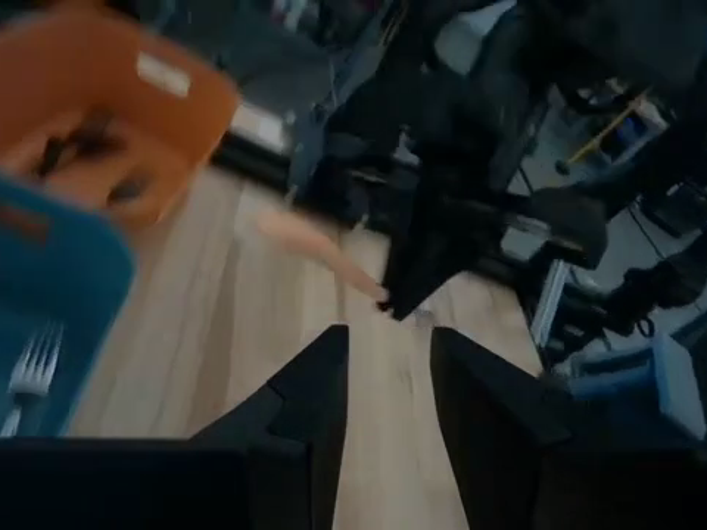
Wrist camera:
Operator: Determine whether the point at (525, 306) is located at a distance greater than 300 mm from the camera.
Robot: Yes.
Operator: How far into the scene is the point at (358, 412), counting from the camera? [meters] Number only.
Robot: 0.472
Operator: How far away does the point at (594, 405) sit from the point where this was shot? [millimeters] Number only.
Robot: 1224
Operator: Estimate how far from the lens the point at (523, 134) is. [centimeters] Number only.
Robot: 28.8
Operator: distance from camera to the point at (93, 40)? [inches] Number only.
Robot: 19.6
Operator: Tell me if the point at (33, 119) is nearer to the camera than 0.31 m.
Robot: No.
